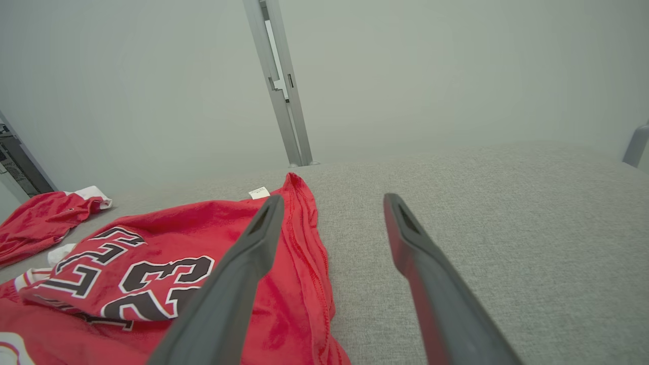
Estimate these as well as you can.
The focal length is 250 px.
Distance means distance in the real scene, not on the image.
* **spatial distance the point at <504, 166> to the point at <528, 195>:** 3in
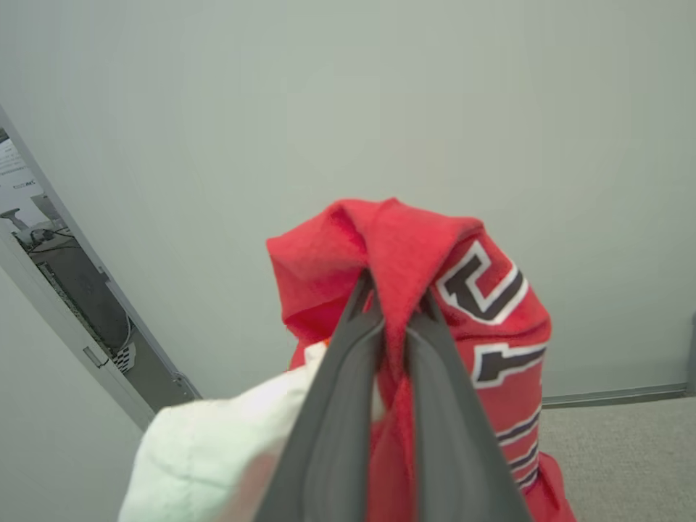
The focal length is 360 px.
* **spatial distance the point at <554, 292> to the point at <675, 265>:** 6in
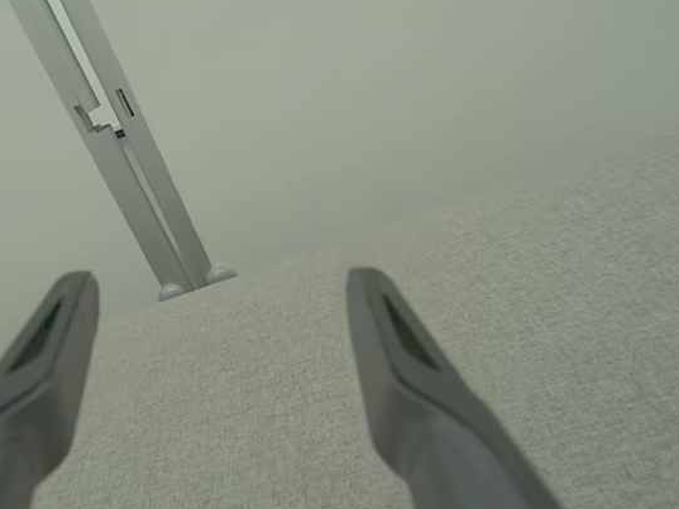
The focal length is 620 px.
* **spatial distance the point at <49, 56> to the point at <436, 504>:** 28in
